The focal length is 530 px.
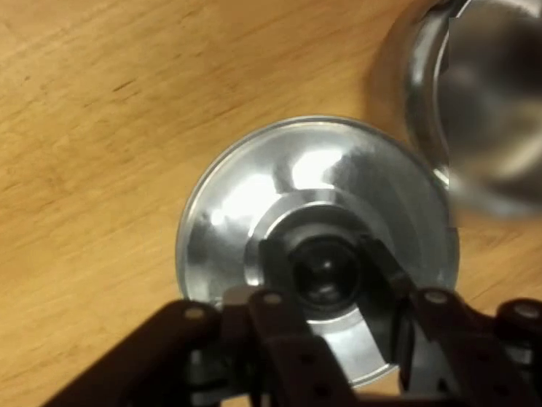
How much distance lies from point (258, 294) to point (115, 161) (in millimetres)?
171

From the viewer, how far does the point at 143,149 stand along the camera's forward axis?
27.5 centimetres

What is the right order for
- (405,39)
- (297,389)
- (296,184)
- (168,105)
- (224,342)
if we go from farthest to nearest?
(168,105) > (405,39) > (296,184) > (224,342) > (297,389)

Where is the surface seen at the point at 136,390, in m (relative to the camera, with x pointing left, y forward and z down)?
(0.024, 0.091, 0.033)

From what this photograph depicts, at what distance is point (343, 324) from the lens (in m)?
0.180

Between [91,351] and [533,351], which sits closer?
[533,351]

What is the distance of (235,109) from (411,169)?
122mm

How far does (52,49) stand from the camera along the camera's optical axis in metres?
0.262

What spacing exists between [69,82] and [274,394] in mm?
222

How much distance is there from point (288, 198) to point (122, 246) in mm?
139

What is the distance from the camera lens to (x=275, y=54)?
273 millimetres

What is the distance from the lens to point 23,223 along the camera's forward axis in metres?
0.276

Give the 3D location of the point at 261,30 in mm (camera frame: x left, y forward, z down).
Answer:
(5, 270, -87)

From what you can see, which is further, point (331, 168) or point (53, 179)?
point (53, 179)

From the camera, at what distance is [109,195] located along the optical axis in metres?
0.278

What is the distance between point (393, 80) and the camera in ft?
0.781

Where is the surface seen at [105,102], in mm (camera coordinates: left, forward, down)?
(84, 269, -52)

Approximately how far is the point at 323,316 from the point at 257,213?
0.040 meters

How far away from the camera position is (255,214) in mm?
177

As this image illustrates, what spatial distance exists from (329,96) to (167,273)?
0.127 metres

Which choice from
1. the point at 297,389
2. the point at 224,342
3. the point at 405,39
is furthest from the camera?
the point at 405,39

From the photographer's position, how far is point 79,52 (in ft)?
0.865
